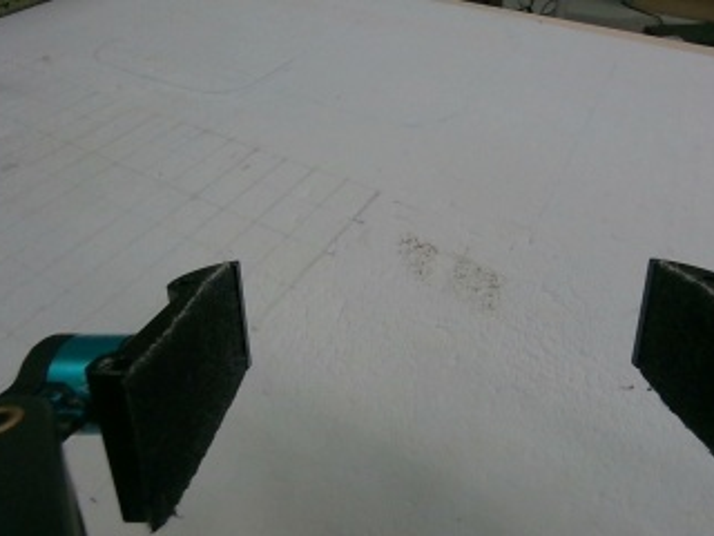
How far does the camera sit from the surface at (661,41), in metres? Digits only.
0.356

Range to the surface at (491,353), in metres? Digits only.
0.175

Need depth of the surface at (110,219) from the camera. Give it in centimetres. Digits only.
23.7

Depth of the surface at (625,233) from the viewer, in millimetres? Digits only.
214

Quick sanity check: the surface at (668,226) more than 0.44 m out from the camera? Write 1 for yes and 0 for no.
0

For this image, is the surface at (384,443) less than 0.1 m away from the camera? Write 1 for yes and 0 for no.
0

